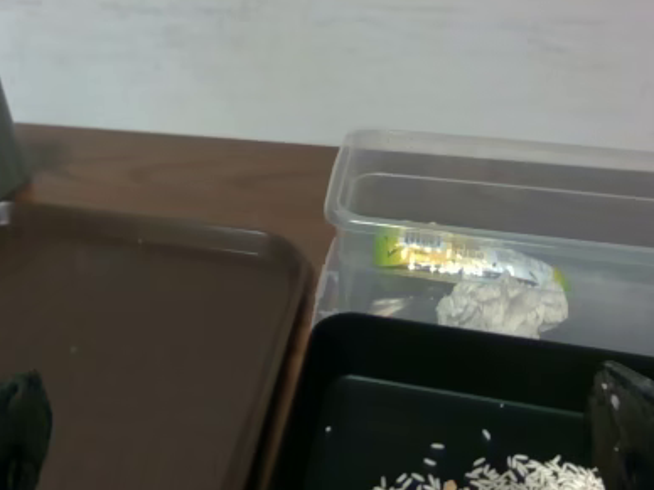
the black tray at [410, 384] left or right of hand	Right.
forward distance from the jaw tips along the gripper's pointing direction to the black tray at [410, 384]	7.0 in.
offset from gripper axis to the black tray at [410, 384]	Right 2.3 in and down 6.0 in.
